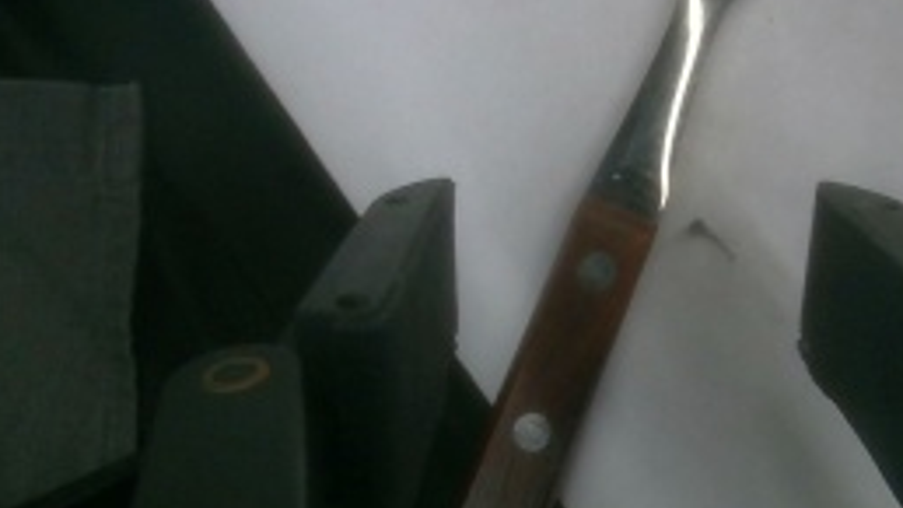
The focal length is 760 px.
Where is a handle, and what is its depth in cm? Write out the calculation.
Position in the image: (561, 359)
Edges: (500, 394), (579, 424)
Span in the image = √((579 − 500)² + (424 − 394)²) = 85 px
Real span ≈ 1.3 cm
Distance from the camera = focal length × real span ÷ span in the image = 760 × 1.3 ÷ 85 = 11.6 cm
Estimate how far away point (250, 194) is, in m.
0.178
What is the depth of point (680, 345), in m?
0.128
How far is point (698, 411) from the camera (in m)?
0.128
